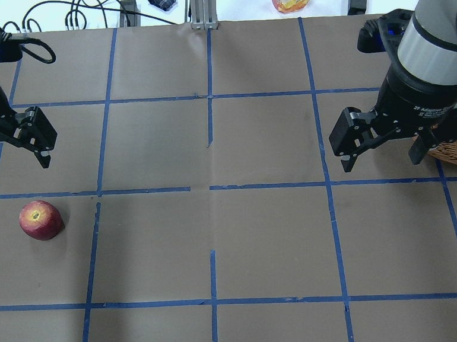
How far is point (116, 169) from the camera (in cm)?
91.6
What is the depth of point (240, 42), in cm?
104.5
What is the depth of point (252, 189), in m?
0.873
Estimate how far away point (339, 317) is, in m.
0.765
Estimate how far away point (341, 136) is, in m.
0.479
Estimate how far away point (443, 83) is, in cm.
38.1
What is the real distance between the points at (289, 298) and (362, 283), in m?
0.141
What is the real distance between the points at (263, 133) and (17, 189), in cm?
55.9
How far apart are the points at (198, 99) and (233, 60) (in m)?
0.147
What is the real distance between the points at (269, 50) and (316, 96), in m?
0.176
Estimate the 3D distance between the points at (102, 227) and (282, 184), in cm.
38.8
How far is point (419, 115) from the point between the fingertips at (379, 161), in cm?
13.7
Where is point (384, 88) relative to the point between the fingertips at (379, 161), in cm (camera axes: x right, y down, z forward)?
-4.3, -6.9, -11.3
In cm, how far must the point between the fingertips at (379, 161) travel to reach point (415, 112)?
14.0
